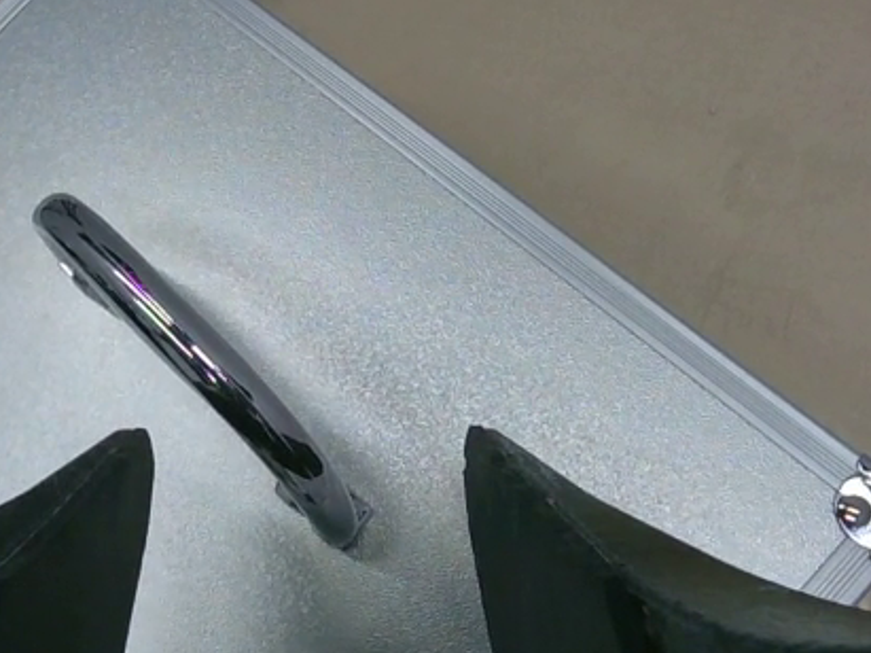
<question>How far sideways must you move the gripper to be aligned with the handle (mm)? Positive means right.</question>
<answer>-35</answer>
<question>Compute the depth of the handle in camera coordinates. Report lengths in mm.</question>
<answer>149</answer>
